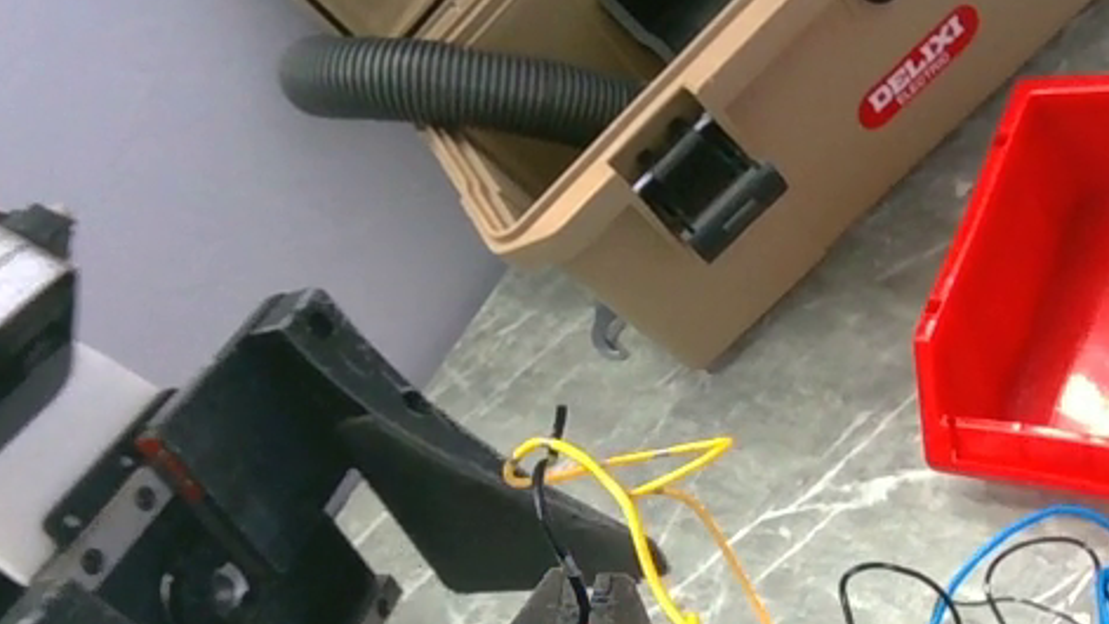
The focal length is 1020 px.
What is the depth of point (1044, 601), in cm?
44.9
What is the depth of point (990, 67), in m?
0.56
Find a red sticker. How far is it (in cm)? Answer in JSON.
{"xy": [919, 69], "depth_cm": 53.2}
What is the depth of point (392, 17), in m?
0.65
